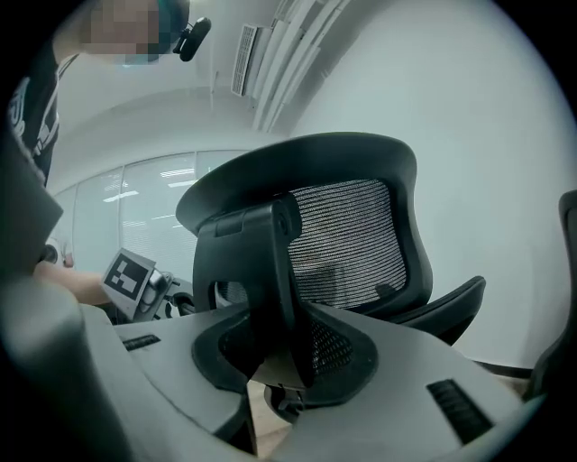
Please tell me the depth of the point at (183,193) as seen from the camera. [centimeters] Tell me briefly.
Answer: The z-distance from the camera to the point at (183,193) is 135.5 centimeters.
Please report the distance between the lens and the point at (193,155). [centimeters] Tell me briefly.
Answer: From the lens, the point at (193,155) is about 142.7 centimeters away.
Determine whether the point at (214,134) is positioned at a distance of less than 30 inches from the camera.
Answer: nope
